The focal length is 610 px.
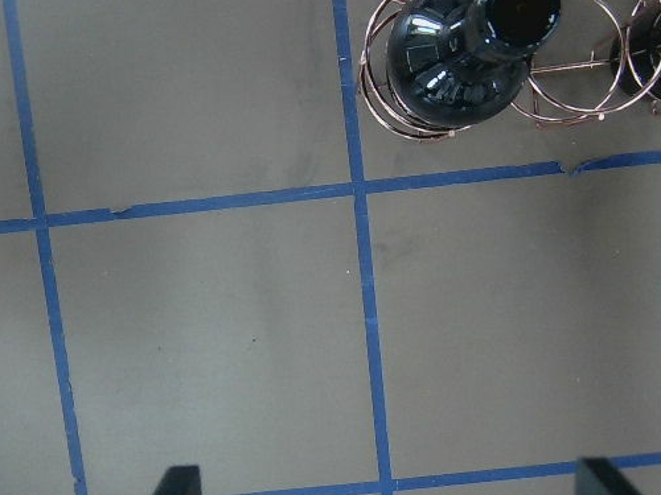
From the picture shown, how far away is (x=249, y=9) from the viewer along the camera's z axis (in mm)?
449

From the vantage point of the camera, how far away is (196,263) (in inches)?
18.58

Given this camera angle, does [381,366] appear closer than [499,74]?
No

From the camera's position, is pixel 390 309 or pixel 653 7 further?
pixel 390 309

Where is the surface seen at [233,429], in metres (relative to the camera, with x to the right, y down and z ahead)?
(-0.077, 0.145, 0.487)

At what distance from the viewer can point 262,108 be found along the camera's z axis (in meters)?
0.457

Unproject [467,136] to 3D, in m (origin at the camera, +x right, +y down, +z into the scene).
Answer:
(0.103, -0.083, 0.455)

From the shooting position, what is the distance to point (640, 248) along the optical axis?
0.462 m

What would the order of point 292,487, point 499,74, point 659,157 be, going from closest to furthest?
point 499,74, point 659,157, point 292,487

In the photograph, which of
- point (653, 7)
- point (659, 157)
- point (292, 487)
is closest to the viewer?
point (653, 7)

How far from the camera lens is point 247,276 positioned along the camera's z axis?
47.2 cm

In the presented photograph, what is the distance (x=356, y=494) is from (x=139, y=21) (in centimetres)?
40.1

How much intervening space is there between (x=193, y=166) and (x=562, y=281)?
0.295 m

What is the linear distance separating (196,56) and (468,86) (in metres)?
0.240

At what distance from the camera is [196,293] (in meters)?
0.475

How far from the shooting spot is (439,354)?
475 millimetres

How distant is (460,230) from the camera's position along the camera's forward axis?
46.4 centimetres

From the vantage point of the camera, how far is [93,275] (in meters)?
0.475

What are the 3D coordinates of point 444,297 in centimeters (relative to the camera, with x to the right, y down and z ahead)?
(8.8, 3.9, 47.0)

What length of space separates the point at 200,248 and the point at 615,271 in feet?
1.046

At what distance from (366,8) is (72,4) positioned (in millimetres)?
217

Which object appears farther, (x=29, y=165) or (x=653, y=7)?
(x=29, y=165)

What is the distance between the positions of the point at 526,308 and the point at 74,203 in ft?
1.166
